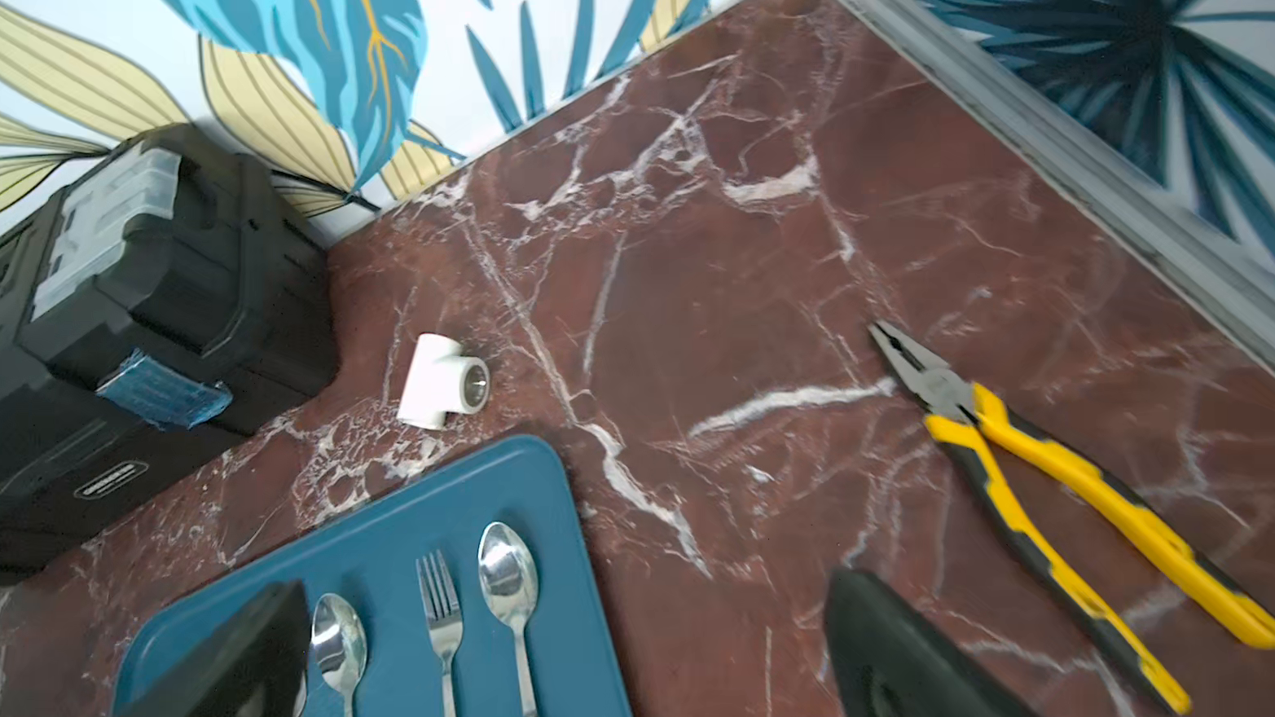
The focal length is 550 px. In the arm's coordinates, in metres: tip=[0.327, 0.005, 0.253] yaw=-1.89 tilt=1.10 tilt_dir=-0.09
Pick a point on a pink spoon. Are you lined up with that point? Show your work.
Pink spoon: at (507, 578)
Going straight down, the gripper lands at: (756, 656)
Offset right in the picture ≈ -0.133 m
Offset up in the picture ≈ 0.035 m
Picture right, in the arm's axes = (cos(yaw), sin(yaw)) = (cos(-1.89), sin(-1.89)) = (-0.314, -0.949)
Picture up, in the arm's axes = (-sin(yaw), cos(yaw)) = (0.949, -0.314)
Move = offset right * picture right + offset up * picture up = -0.133 * (-0.314, -0.949) + 0.035 * (0.949, -0.314) = (0.075, 0.115) m
Goal = tip + move = (0.327, 0.005) + (0.075, 0.115) = (0.402, 0.120) m
Distance to move = sqrt(0.075^2 + 0.115^2) = 0.137 m
Lined up (within 0.02 m)? 0.137 >= 0.02, so no
